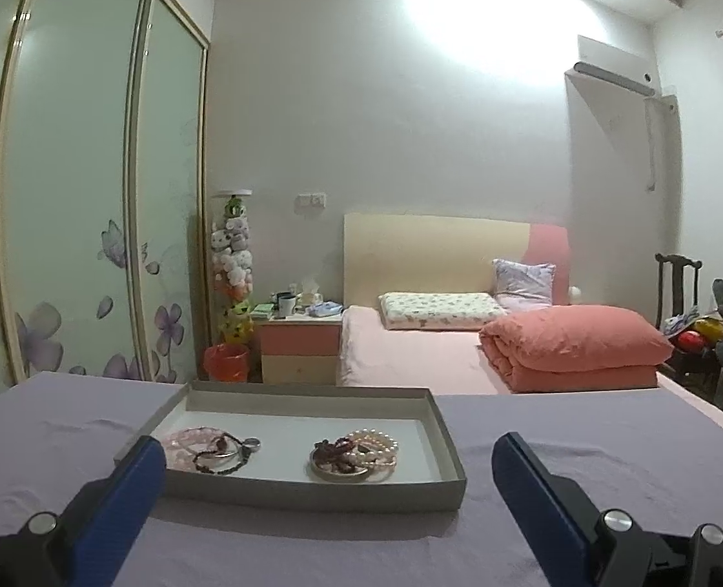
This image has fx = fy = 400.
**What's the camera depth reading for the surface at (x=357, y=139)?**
2.31 meters

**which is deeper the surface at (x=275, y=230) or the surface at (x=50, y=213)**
the surface at (x=275, y=230)

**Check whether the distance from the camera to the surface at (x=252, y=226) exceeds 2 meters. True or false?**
true

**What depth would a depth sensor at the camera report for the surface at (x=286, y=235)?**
2.38 meters

